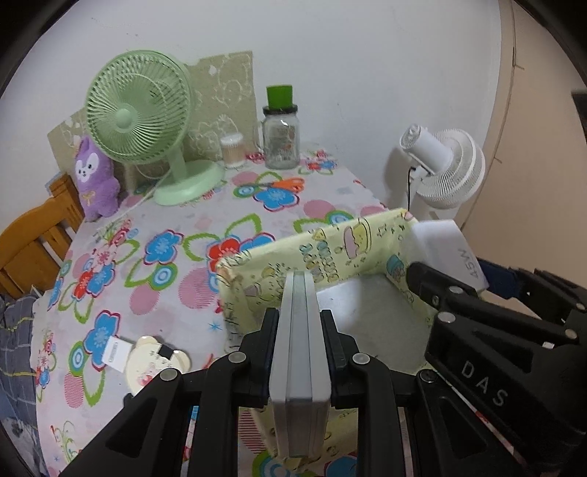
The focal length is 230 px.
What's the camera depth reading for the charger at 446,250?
about 11.8 cm
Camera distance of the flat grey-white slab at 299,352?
about 7.9 cm
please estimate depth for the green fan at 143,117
about 23.4 cm
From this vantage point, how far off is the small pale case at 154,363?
about 18.6 cm
